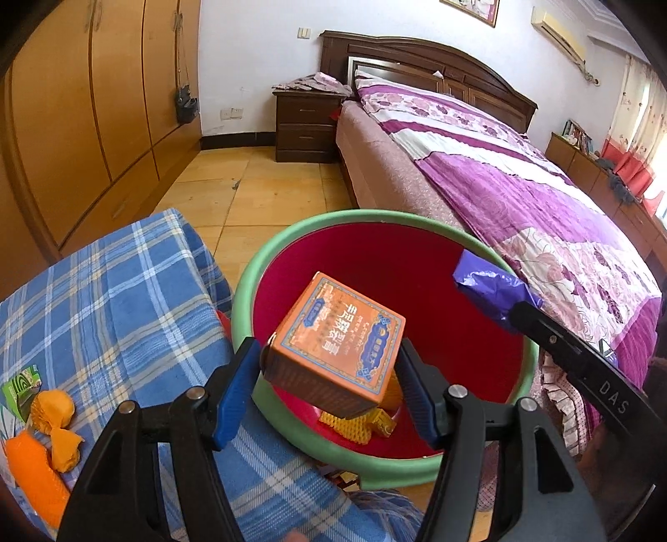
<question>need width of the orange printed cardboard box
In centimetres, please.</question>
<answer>roughly 4.7 cm</answer>
